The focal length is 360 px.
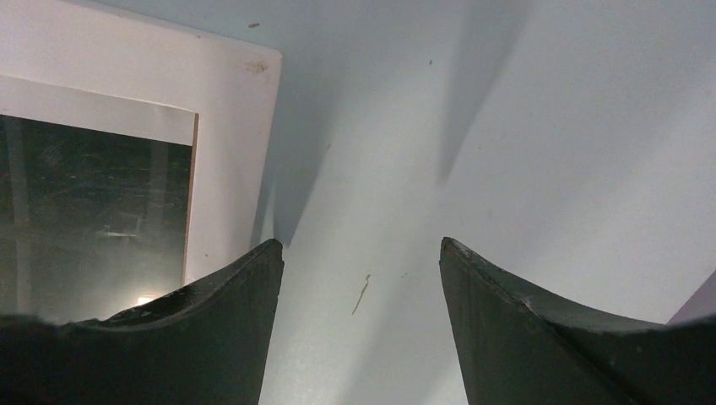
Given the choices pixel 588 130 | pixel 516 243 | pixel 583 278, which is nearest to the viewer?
pixel 588 130

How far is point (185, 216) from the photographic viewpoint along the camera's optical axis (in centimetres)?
13.2

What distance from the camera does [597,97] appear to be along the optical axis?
15.7cm

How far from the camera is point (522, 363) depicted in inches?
2.90

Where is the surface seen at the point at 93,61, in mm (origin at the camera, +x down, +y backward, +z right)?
(-41, -102, -76)

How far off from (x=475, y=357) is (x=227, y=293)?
0.071 metres

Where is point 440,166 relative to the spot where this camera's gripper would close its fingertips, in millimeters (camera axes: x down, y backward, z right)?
(-33, -4, 34)

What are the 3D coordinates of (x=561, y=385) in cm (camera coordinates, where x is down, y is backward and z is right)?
(3.1, -6.2, 3.4)

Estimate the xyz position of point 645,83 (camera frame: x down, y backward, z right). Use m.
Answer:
(-0.054, -0.161, 0.127)

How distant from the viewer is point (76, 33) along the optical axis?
3.88 inches

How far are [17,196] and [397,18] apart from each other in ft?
0.447

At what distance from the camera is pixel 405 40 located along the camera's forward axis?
0.411ft

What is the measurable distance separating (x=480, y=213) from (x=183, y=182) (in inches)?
5.02

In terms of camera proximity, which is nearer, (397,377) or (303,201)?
(303,201)

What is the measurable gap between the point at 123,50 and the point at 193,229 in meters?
0.061

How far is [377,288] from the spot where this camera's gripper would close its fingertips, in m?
0.039

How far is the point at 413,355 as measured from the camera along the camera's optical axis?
0.693 ft

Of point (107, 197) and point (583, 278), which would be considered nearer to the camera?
point (107, 197)

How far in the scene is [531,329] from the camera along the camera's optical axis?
0.228 ft

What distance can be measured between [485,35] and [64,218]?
0.161m

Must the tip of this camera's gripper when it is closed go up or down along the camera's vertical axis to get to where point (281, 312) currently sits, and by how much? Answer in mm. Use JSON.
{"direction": "down", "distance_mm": 34}

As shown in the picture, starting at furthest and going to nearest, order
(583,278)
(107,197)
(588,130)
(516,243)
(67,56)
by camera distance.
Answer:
1. (583,278)
2. (516,243)
3. (588,130)
4. (107,197)
5. (67,56)

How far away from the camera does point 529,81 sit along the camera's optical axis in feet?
0.476

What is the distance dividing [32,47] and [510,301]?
0.460ft

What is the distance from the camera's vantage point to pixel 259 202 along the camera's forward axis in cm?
14.0

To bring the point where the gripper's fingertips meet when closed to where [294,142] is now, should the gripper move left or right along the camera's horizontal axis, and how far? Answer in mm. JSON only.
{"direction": "left", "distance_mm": 24}

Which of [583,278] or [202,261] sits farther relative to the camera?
[583,278]
